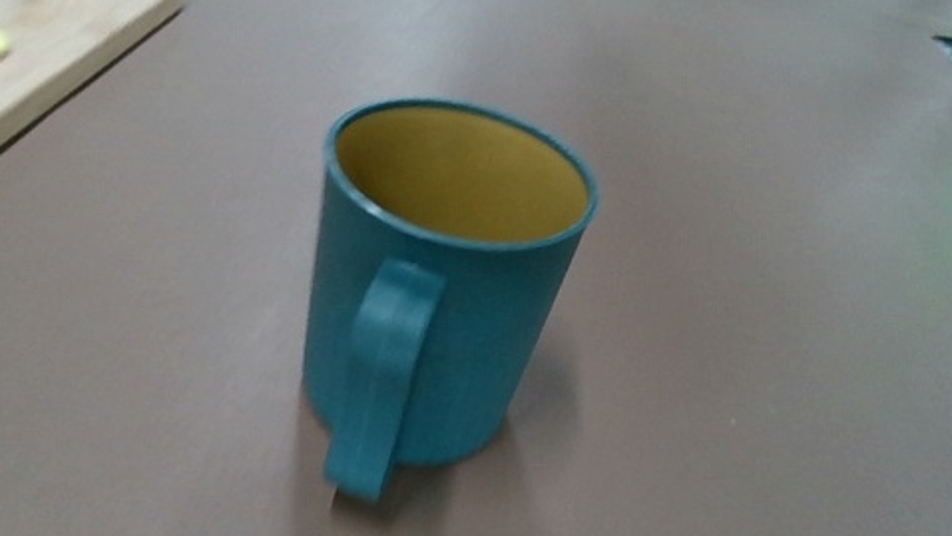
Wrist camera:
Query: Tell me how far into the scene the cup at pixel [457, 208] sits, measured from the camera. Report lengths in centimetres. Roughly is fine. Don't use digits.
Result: twenty-seven centimetres
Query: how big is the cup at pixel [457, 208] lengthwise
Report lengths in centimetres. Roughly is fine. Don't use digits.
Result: twelve centimetres
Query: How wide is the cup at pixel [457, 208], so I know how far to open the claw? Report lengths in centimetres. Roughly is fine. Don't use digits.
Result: seven centimetres
